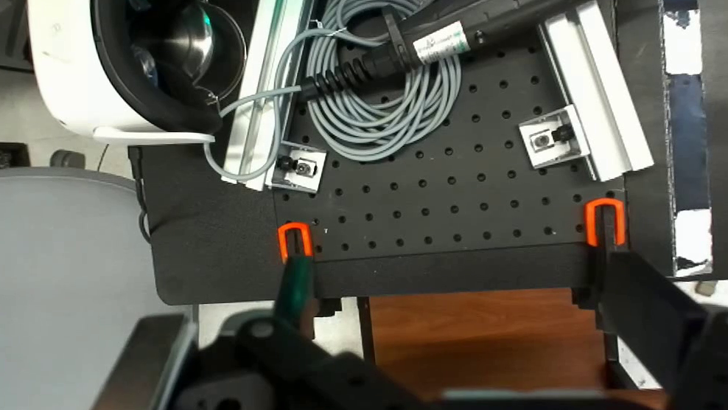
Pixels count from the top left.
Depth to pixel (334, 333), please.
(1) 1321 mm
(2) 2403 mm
(1)
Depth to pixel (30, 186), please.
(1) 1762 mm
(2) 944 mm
(2)
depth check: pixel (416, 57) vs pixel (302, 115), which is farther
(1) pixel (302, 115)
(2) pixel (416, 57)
(1)
